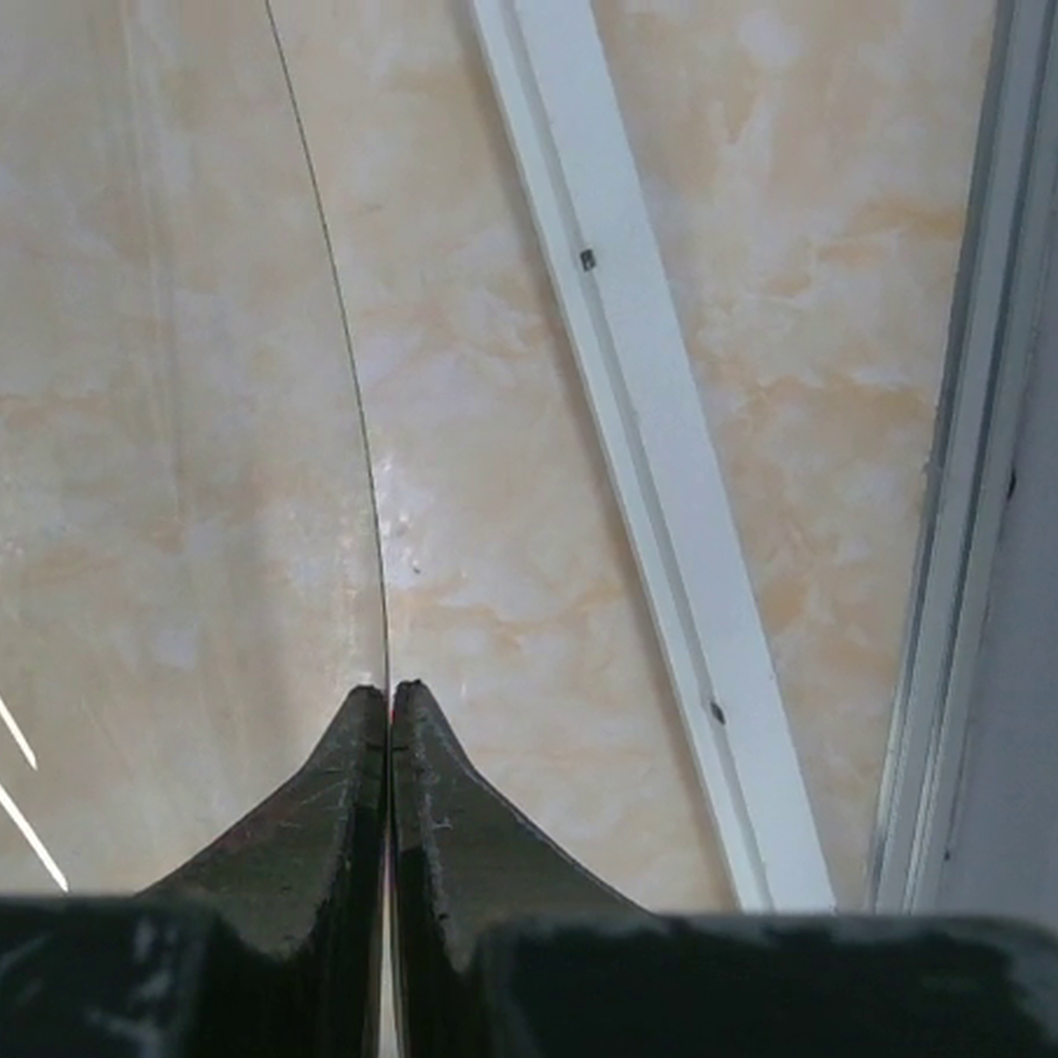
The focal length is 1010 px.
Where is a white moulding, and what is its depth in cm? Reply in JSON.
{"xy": [552, 64], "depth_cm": 22.8}
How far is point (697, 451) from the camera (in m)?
0.25
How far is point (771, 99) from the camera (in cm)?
26.4
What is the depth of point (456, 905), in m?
0.07
